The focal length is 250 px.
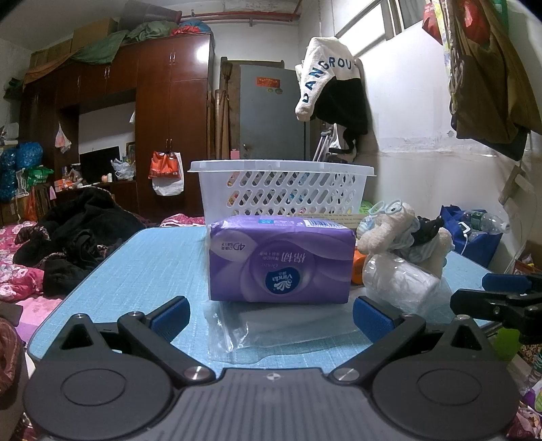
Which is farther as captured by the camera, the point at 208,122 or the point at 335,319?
the point at 208,122

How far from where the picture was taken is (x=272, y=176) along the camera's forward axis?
1.050 feet

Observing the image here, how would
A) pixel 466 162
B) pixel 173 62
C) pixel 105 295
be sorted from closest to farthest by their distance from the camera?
pixel 105 295
pixel 466 162
pixel 173 62

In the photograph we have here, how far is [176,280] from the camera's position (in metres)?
0.269

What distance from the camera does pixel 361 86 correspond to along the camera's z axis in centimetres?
128.9

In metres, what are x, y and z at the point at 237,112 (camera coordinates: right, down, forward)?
(-0.360, -1.419, 2.504)

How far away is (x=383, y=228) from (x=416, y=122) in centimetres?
105.2

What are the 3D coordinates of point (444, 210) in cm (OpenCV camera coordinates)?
(59.5, -10.4, 70.9)

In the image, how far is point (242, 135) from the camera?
2544 millimetres

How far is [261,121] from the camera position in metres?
2.537

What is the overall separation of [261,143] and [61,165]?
2431 millimetres

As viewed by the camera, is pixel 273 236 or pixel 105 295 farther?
pixel 105 295

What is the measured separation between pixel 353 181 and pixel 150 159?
7.904ft

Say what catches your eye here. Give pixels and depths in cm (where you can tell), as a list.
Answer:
- purple tissue pack (280, 259): 19.6 cm
- white slotted basket (283, 189): 33.2 cm
- clear plastic bag (257, 331)
- blue table (142, 271): 28.3 cm

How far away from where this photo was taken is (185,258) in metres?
0.329

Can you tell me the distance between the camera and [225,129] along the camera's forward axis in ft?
8.445

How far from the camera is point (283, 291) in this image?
200mm

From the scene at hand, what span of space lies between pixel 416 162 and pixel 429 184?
13.8cm
